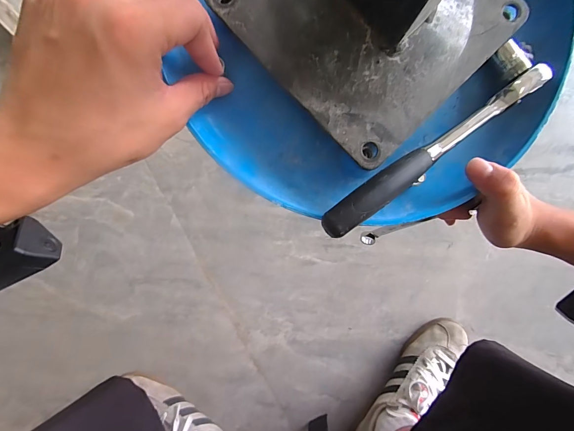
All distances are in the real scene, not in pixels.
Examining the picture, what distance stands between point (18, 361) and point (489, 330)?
2.624ft

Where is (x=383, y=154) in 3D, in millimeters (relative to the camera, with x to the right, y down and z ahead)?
(67, -42, 218)

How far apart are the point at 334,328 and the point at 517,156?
41.5 centimetres

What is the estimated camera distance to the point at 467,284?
556mm

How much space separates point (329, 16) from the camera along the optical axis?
0.663 ft

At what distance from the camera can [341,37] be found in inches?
8.00

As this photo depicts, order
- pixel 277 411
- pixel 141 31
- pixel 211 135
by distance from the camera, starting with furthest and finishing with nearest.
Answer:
pixel 277 411 → pixel 211 135 → pixel 141 31

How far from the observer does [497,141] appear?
0.24 meters

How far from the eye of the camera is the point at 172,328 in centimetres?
56.0

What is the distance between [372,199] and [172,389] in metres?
0.50

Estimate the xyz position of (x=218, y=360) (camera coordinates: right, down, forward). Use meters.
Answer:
(-0.112, 0.244, 0.551)

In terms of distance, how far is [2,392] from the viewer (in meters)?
0.56

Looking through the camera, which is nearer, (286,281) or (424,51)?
(424,51)

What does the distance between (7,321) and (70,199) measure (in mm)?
221

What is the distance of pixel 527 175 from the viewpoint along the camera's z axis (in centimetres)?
56.1

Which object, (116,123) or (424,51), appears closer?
(116,123)

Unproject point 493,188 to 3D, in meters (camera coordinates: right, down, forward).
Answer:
(0.143, -0.019, 0.214)

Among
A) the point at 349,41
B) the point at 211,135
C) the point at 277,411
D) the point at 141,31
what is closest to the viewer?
the point at 141,31

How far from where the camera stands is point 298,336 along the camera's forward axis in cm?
55.7

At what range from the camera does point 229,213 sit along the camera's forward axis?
571 millimetres

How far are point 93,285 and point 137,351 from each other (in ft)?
0.44

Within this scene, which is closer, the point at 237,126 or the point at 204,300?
the point at 237,126

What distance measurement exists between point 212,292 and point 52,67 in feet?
1.49
